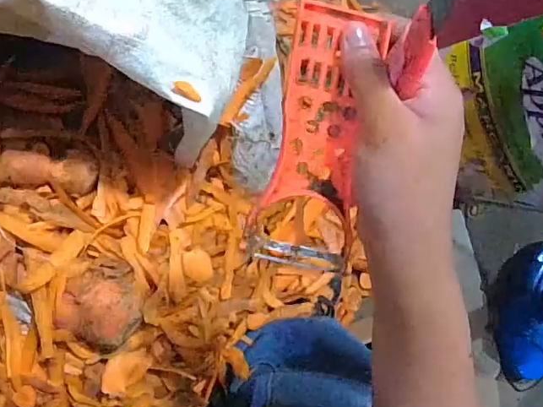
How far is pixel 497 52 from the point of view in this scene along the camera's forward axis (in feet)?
2.034

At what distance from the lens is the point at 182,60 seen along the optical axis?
39.0 centimetres

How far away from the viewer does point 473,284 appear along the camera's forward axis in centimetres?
98.2

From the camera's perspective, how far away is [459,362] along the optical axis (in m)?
0.233

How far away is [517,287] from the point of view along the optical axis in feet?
3.392

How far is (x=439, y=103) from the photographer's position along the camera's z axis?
222 mm

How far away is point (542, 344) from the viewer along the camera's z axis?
1076mm

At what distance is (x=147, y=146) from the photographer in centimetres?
55.1

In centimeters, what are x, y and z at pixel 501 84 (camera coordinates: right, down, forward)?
(31.2, -15.0, 62.6)

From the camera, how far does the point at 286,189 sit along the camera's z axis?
251mm
